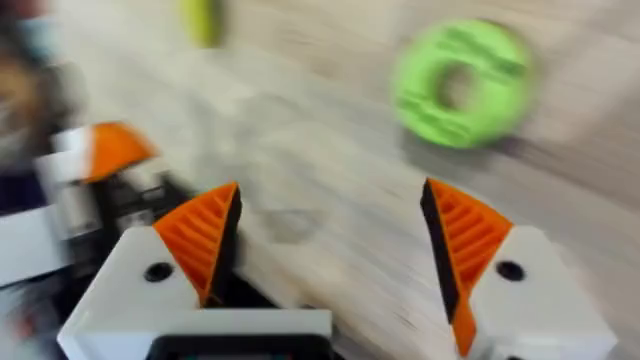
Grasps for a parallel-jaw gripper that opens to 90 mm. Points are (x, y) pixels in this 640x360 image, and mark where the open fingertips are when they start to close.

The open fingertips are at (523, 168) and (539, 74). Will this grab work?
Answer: No

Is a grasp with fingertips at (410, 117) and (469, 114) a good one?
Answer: No

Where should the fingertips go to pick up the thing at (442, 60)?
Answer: [[456, 163], [458, 78]]

